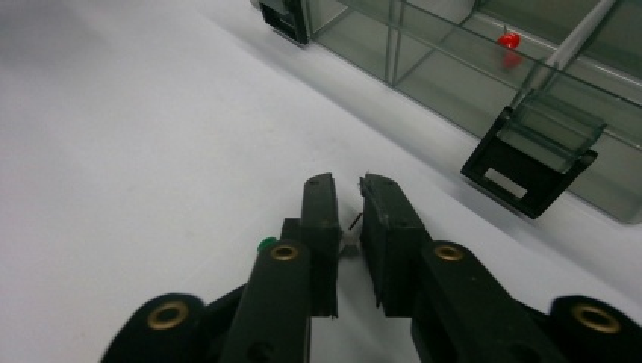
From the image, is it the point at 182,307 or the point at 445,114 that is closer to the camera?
the point at 182,307

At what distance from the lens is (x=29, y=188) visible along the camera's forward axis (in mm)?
135

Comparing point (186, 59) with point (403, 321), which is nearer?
point (403, 321)

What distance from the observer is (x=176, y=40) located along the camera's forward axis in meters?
0.171

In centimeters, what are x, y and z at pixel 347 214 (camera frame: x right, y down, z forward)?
(0.9, 1.2, 11.5)

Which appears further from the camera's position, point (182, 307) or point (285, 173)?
point (285, 173)

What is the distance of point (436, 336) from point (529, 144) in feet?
0.213

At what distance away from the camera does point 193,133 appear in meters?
0.140

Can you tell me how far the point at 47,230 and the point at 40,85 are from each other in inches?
3.41

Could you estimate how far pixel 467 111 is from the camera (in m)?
0.117

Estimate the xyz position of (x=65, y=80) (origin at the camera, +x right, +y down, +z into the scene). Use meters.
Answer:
(-0.128, -0.051, 0.165)

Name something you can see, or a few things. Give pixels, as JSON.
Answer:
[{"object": "small white pushpin", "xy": [349, 241]}, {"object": "red pin", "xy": [509, 40]}, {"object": "green pin", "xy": [267, 244]}]

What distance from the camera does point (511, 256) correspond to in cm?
10.4

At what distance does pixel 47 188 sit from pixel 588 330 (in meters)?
0.177

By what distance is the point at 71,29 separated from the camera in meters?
0.185

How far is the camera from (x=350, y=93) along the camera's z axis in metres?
0.142

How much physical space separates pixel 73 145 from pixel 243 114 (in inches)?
3.01

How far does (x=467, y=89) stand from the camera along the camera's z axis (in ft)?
0.356
